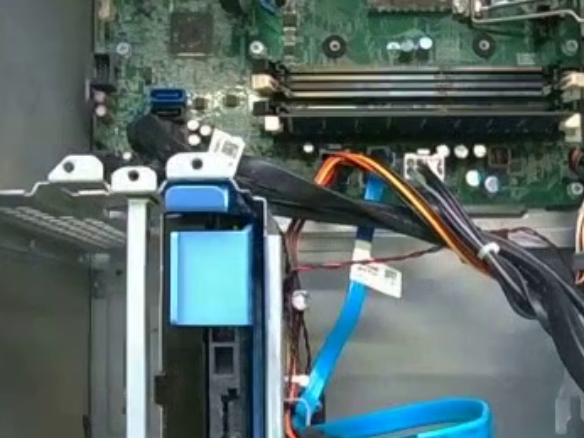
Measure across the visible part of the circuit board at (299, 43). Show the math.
Physical span: about 24.2 cm
Endpoints: (97, 43), (583, 43)
Span in the image = 583 - 97 = 486 px
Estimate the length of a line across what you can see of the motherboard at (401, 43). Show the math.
Physical span: about 24.2 cm
Endpoints: (97, 43), (583, 43)
Span in the image = 583 - 97 = 486 px
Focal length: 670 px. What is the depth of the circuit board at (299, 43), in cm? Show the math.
Depth = focal length * physical span / span in the image = 670 * 24.2 / 486 = 33.4 cm
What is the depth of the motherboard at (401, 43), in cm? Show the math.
Depth = focal length * physical span / span in the image = 670 * 24.2 / 486 = 33.4 cm
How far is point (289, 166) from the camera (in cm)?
32.9
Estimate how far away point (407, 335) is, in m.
0.344
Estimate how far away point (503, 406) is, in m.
0.342
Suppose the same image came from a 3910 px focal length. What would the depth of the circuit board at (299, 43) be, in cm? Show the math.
Depth = focal length * physical span / span in the image = 3910 * 24.2 / 486 = 194.7 cm
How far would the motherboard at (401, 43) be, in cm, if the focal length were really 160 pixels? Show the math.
Depth = focal length * physical span / span in the image = 160 * 24.2 / 486 = 8.0 cm
